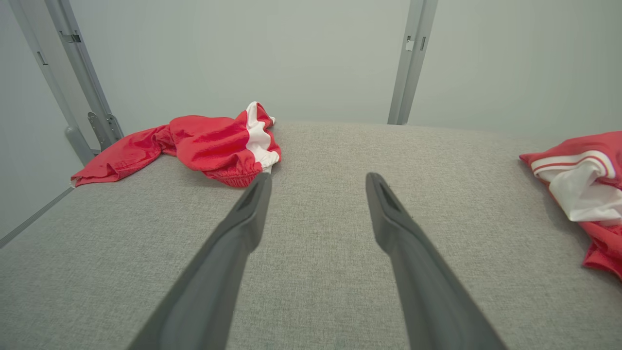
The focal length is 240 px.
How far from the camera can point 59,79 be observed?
602mm

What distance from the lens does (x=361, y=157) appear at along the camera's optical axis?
1.081 ft

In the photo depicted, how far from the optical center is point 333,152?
1.116 ft

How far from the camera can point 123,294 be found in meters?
0.176

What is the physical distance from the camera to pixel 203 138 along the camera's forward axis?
28.4 cm

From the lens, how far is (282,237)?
219 millimetres

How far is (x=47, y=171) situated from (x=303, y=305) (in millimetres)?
813

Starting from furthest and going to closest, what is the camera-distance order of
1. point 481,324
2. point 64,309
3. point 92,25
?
point 92,25 → point 64,309 → point 481,324

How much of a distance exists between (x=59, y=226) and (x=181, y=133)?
0.519 ft

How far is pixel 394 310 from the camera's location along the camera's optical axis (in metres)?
0.171

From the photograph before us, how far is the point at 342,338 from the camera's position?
159 mm

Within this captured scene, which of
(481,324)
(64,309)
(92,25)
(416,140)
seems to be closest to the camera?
(481,324)

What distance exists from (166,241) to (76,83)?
763 millimetres

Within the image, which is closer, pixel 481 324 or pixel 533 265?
pixel 481 324

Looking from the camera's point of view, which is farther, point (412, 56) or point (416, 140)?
point (412, 56)

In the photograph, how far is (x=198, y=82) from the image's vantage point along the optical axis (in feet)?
2.261

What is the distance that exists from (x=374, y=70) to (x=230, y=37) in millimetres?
405

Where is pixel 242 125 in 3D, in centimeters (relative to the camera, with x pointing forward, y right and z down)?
(30.8, -8.8, -5.5)

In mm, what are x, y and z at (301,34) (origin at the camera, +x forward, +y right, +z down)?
(623, -25, -354)

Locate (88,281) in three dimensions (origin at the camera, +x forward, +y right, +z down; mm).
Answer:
(181, -178, 90)

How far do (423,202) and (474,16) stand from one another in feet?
2.102

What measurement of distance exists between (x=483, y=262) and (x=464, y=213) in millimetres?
59

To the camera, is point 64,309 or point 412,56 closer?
point 64,309
